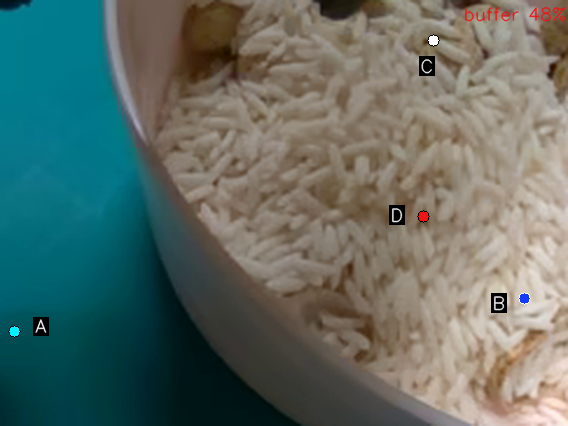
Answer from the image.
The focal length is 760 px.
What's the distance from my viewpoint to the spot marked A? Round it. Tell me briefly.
I'd say 12 cm.
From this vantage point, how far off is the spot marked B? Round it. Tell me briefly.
Its depth is about 13 cm.
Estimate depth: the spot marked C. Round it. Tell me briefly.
14 cm or so.
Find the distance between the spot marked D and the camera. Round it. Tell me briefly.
It's roughly 13 cm from the lens.
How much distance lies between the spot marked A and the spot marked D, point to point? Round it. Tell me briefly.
approx 7 cm
